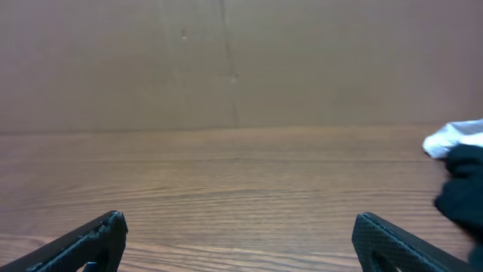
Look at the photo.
### You're trying to reach the black garment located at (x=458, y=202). Move left or right?
right

### how far forward must the claw go to be level with the black garment
175 millimetres

